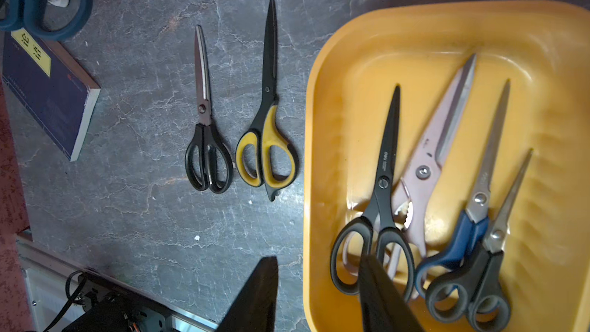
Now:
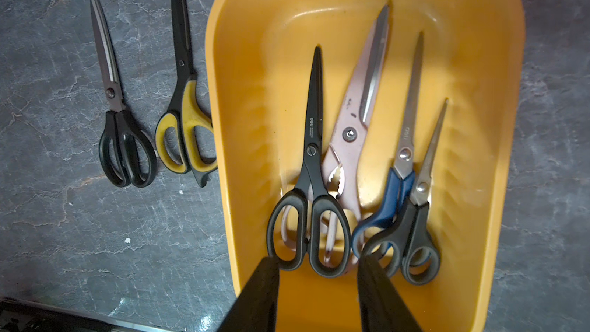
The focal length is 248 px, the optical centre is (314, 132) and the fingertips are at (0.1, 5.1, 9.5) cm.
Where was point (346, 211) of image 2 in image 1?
[411, 246]
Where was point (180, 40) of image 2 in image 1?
[268, 69]
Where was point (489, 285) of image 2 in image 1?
out of view
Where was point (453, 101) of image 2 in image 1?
[540, 153]
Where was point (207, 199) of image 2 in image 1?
[273, 212]
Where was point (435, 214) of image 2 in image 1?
[508, 264]
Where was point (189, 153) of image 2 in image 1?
[264, 169]
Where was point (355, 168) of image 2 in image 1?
[425, 205]
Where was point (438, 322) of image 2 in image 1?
out of view
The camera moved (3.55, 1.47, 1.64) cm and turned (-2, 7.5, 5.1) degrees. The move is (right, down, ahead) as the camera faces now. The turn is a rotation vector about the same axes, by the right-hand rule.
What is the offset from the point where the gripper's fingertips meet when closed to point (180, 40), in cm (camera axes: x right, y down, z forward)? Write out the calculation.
Same point in image 1: (268, 69)
Lens distortion: small
Without the rotation = (268, 69) rotated by (2, -7.5, -5.1) degrees = (227, 63)
Parallax in x = 227 − 180 = 47 px
Pixels from centre = 227 − 314 = -87 px
Depth = (focal length × move right − pixels from centre × move ahead) / parallax = (248 × 3.55 − (-87) × 1.64) / 47 = (880.4 − (-142.68)) / 47 = 1023.08 / 47 = 21.8 cm
Right of the camera ≈ -11.8 cm
Down from the camera ≈ -7.5 cm
From the fingertips = (right, down, depth) − fingertips = (-11.8, -7.5, 21.8) − (0.1, 5.1, 9.5) = (-11.9, -12.6, 12.3) cm
Between the fingers? no
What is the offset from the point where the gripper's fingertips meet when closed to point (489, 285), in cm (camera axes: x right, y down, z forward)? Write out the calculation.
Same point in image 1: out of view, so can't triangulate
Depth by eye ≈ 14.2 cm
Right of the camera ≈ 10.1 cm
Down from the camera ≈ 8.2 cm
From the fingertips = (right, down, depth) − fingertips = (10.1, 8.2, 14.2) − (0.1, 5.1, 9.5) = (10.0, 3.1, 4.7) cm
Between the fingers? no
